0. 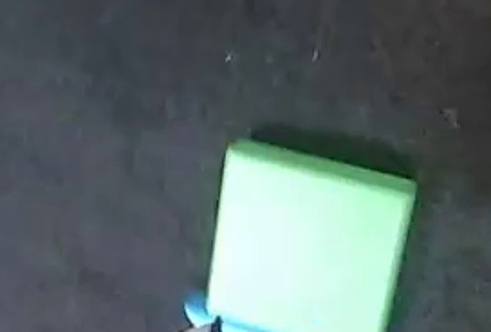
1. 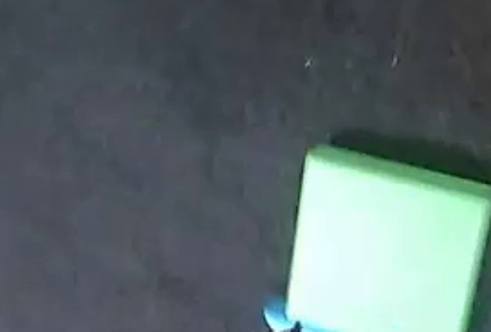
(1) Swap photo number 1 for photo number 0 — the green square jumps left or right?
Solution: left
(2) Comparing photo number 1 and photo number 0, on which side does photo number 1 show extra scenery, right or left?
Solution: left
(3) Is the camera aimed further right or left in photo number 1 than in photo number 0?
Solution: left
